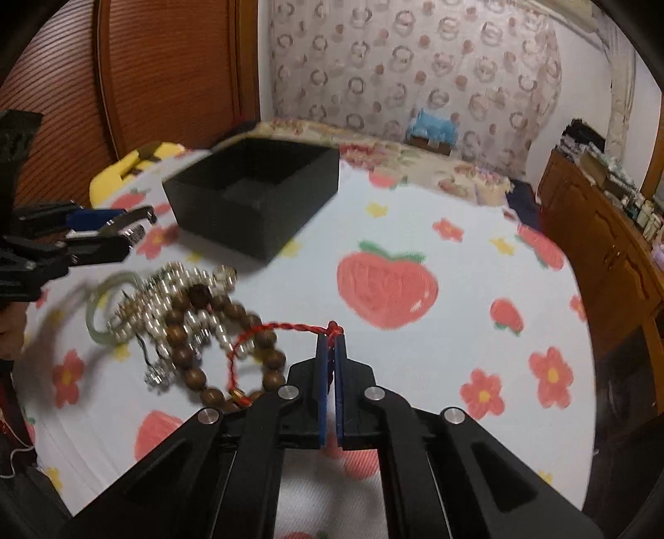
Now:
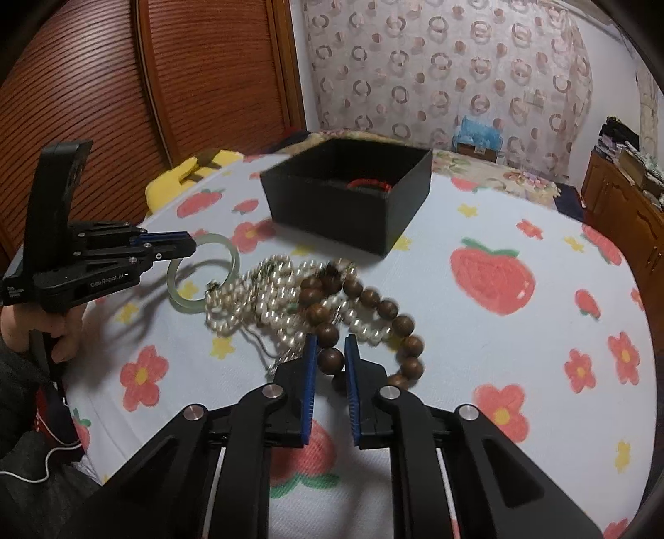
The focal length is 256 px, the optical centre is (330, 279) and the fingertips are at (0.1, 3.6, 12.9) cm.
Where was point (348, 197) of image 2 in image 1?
[229, 206]
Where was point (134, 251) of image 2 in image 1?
[43, 248]
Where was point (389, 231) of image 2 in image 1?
[270, 239]
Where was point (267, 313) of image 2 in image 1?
[149, 323]
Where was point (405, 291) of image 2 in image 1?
[279, 302]
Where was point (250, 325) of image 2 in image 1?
[144, 332]
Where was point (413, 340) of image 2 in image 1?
[274, 354]
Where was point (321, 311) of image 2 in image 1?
[179, 333]
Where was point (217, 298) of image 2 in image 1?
[121, 306]
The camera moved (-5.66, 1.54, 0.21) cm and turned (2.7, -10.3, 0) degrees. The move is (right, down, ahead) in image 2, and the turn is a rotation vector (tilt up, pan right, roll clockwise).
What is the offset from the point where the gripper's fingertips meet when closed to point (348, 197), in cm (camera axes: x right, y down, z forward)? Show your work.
In image 1: (229, 206)
Lens distortion: too large to triangulate
Depth by eye ≈ 18.1 cm
Right of the camera ≈ 1.3 cm
Down from the camera ≈ -6.0 cm
Offset = (right, down, depth) - fingertips = (1.3, -6.0, 18.1) - (0.1, 3.6, 12.9) = (1.2, -9.6, 5.2) cm
Would the fingertips close on that exact spot? no
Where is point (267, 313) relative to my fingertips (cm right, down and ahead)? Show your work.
In image 1: (149, 323)
Lens distortion: too large to triangulate
Depth by eye ≈ 16.0 cm
Right of the camera ≈ -4.1 cm
Down from the camera ≈ 2.1 cm
Offset = (right, down, depth) - fingertips = (-4.1, 2.1, 16.0) - (0.1, 3.6, 12.9) = (-4.2, -1.5, 3.1) cm
Would the fingertips close on that exact spot? no
